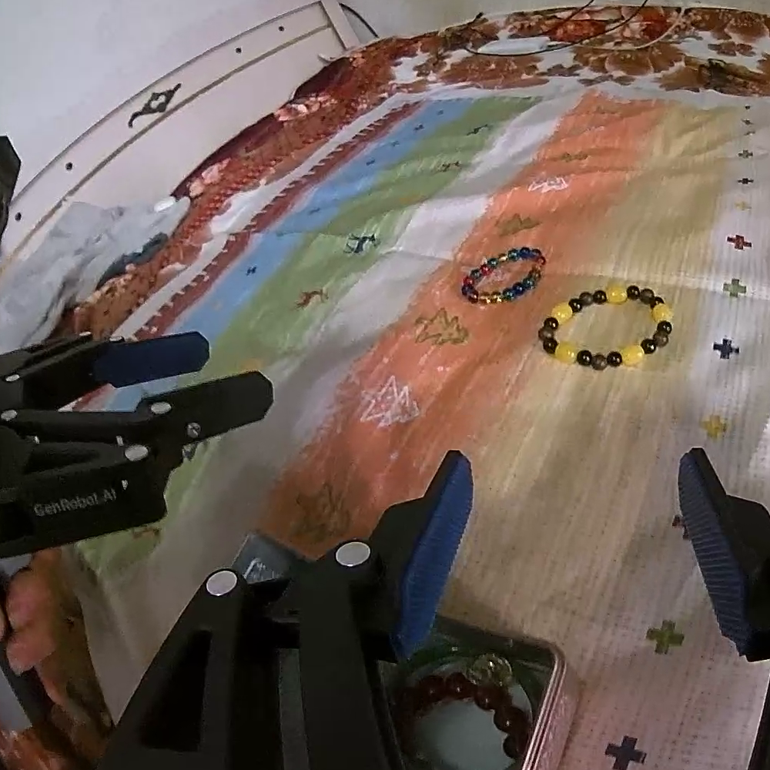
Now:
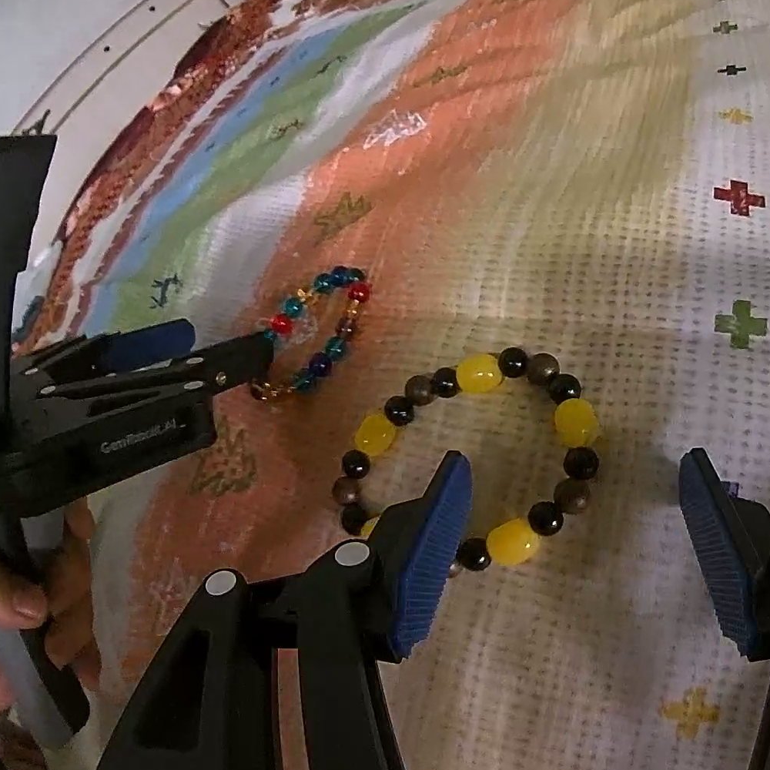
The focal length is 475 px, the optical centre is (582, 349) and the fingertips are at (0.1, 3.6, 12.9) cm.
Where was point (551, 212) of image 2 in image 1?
[647, 237]
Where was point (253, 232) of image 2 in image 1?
[446, 222]
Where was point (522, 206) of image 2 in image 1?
[632, 234]
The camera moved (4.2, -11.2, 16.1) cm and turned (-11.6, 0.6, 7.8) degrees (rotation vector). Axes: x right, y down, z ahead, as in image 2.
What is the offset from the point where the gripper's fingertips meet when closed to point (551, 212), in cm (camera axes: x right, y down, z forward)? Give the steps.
Match in image 1: (647, 237)
Lens distortion: small
Without the rotation = (647, 237) rotated by (11.6, -0.6, -7.8) degrees = (623, 121)
Parallax in y = 121 - 212 = -91 px
Pixels from centre = 121 - 349 = -228 px
Depth = (focal length * move down - pixels from centre * move ahead) / parallax = (475 * (-11.2) - (-228) * 16.1) / (-91) = (-5320 - (-3670.8)) / (-91) = -1649.2 / (-91) = 18.1 cm
Right of the camera ≈ -1.2 cm
Down from the camera ≈ -5.4 cm
Offset = (right, down, depth) - fingertips = (-1.2, -5.4, 18.1) - (0.1, 3.6, 12.9) = (-1.3, -9.0, 5.2) cm
Between the fingers? no
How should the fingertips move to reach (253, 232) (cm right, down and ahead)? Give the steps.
Match in image 1: (446, 222)
Lens distortion: too large to triangulate
Depth by eye ≈ 22.4 cm
Right of the camera ≈ -19.4 cm
Down from the camera ≈ -6.9 cm
Offset = (right, down, depth) - fingertips = (-19.4, -6.9, 22.4) - (0.1, 3.6, 12.9) = (-19.5, -10.5, 9.5) cm
Between the fingers? no
